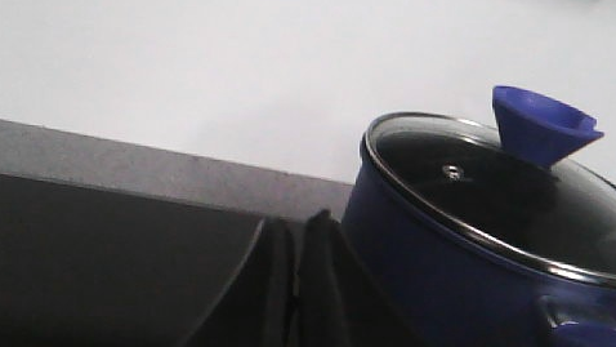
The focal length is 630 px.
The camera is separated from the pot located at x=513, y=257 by 27cm.
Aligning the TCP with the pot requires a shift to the right.
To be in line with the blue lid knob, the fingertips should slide 12cm to the right.
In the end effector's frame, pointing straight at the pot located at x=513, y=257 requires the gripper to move down.
